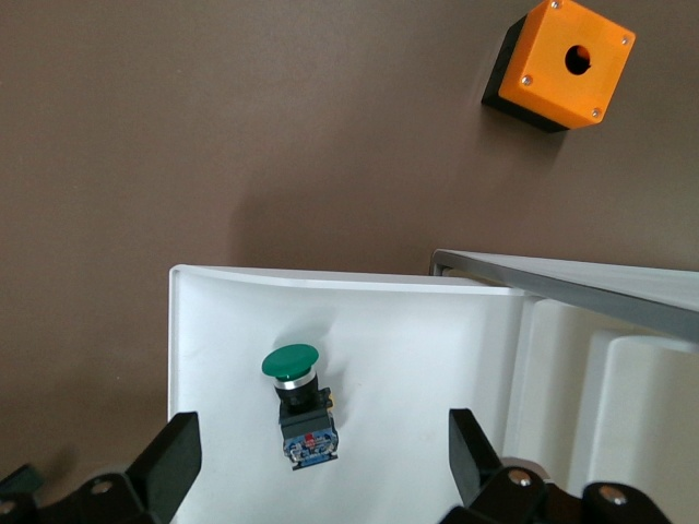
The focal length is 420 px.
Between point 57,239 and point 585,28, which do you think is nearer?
point 585,28

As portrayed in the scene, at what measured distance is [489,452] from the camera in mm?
118

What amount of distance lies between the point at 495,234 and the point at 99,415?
0.393 m

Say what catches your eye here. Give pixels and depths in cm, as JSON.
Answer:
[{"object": "button", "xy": [297, 405], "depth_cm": 28.7}]

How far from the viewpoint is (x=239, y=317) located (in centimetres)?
29.5

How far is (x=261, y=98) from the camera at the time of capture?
0.348 meters

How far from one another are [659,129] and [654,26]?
0.305 ft

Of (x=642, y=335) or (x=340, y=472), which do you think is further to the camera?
(x=340, y=472)

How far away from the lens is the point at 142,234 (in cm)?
35.1

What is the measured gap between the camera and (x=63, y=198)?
33.8 cm

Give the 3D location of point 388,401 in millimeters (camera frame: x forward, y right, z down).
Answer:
(333, 29, 108)

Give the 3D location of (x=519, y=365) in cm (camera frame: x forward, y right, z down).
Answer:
(24.5, 9.7, 5.9)

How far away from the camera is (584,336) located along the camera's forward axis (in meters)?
0.195

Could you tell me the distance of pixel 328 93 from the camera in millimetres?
356

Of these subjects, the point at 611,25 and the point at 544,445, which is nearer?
the point at 544,445

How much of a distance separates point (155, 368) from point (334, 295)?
0.186m

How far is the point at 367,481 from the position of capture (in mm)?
341

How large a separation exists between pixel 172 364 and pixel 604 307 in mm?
258
